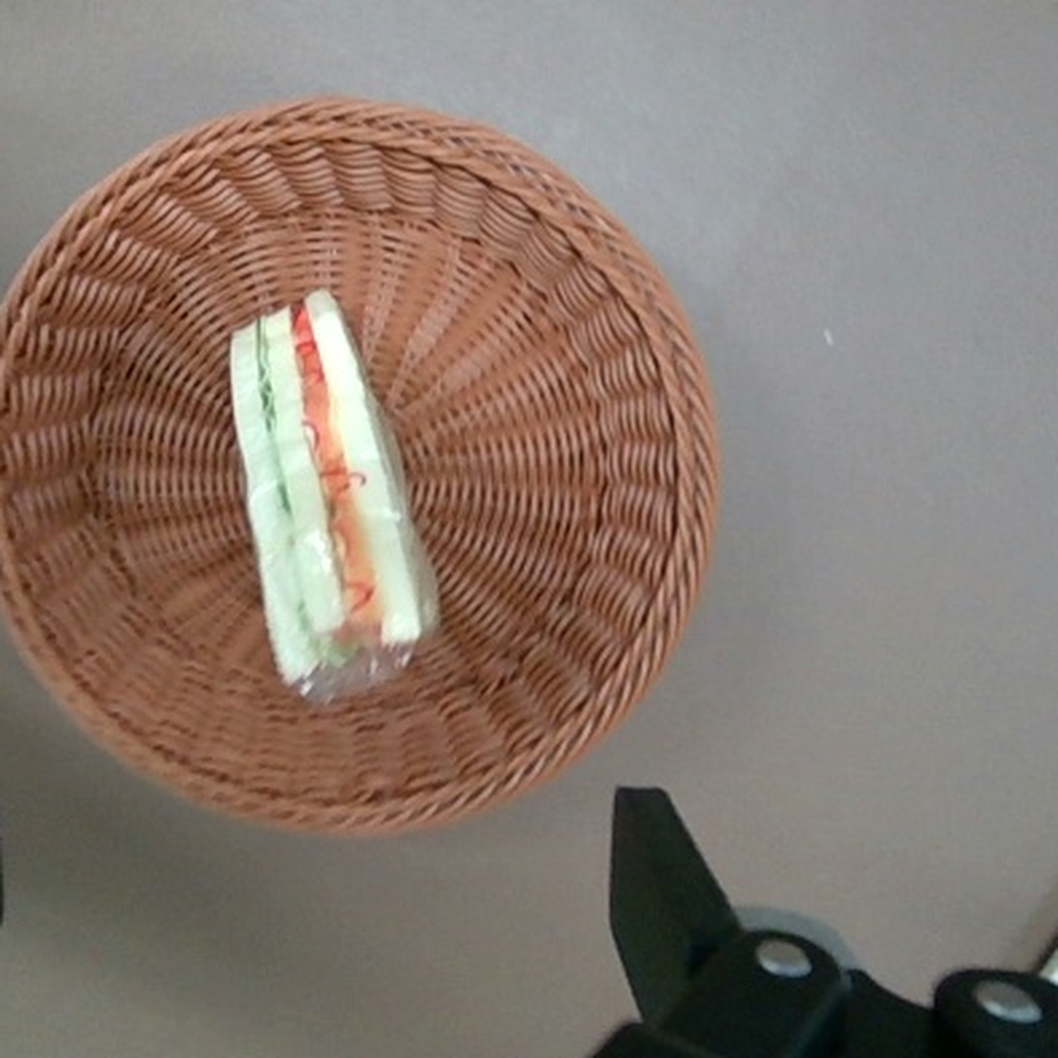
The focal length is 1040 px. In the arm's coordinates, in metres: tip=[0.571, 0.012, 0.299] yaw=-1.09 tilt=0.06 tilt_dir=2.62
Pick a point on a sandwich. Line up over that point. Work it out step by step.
Sandwich: at (326, 495)
Where the gripper would land: (381, 506)
Gap right in the image: about -0.020 m
Gap up in the image: about 0.003 m
Image right, in the arm's axes = (cos(yaw), sin(yaw)) = (cos(-1.09), sin(-1.09)) = (0.462, -0.887)
Image up, in the arm's axes = (-sin(yaw), cos(yaw)) = (0.887, 0.462)
Move = gap right * image right + gap up * image up = -0.020 * (0.462, -0.887) + 0.003 * (0.887, 0.462) = (-0.007, 0.019) m
Target = tip + move = (0.571, 0.012) + (-0.007, 0.019) = (0.564, 0.031) m
Distance to move = sqrt((-0.007)^2 + 0.019^2) = 0.02025 m
Lined up already (within 0.02 m)? 0.02025 >= 0.02, so no
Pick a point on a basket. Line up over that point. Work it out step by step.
Basket: at (600, 616)
Where the gripper would land: (381, 506)
Gap right in the image: about 0.087 m
Gap up in the image: about -0.063 m
Image right, in the arm's axes = (cos(yaw), sin(yaw)) = (cos(-1.09), sin(-1.09)) = (0.462, -0.887)
Image up, in the arm's axes = (-sin(yaw), cos(yaw)) = (0.887, 0.462)
Move = gap right * image right + gap up * image up = 0.087 * (0.462, -0.887) + (-0.063) * (0.887, 0.462) = (-0.016, -0.106) m
Target = tip + move = (0.571, 0.012) + (-0.016, -0.106) = (0.555, -0.094) m
Distance to move = sqrt((-0.016)^2 + (-0.106)^2) = 0.107 m
Lined up already (within 0.02 m)? 0.107 >= 0.02, so no
